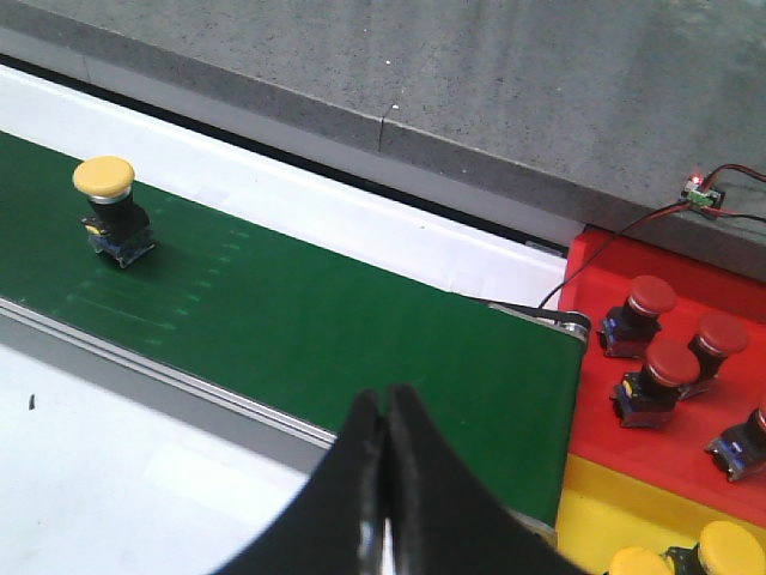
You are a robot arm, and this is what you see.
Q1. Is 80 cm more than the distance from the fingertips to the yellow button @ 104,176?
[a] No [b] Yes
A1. [b] Yes

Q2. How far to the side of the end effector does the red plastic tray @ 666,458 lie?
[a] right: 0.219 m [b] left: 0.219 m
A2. [a] right: 0.219 m

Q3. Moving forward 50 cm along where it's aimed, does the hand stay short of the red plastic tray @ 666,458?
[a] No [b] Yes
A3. [a] No

